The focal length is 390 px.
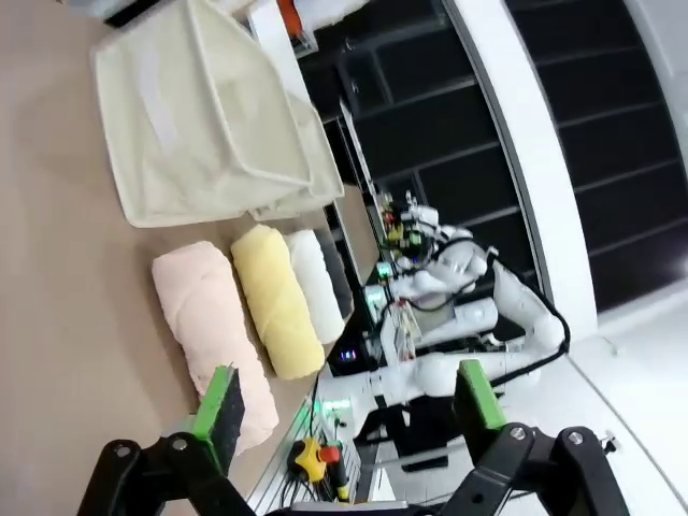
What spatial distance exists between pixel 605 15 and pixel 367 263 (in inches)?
159.21

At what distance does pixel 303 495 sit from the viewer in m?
0.777

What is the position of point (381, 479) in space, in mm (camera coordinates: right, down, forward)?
(139, 768, 1243)

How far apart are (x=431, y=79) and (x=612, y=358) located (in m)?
3.392

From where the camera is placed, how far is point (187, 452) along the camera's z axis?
0.303ft

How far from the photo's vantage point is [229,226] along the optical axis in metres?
0.567

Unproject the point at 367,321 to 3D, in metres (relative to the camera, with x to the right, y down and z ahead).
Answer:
(0.131, 0.303, 2.037)

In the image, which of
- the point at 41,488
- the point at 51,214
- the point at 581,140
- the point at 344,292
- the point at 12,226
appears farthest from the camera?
the point at 581,140

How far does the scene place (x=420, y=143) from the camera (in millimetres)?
3977

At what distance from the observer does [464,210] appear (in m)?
4.080

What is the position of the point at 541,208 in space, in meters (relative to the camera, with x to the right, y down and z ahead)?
(2.106, -0.596, 3.739)

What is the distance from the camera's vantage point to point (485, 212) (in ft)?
13.171

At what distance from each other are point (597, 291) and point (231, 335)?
4.491m

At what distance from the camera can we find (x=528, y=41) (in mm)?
3342

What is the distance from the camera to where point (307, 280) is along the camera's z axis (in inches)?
26.88

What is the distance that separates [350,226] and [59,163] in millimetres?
1958

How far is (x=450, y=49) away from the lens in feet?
11.835

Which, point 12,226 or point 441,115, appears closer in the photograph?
point 12,226

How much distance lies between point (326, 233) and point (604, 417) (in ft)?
9.200

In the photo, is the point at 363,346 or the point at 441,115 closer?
the point at 363,346

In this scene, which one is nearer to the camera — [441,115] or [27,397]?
[27,397]

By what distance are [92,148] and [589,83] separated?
14.907ft

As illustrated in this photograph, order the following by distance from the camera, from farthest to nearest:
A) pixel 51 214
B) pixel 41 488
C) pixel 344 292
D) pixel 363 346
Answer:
pixel 363 346 → pixel 344 292 → pixel 51 214 → pixel 41 488
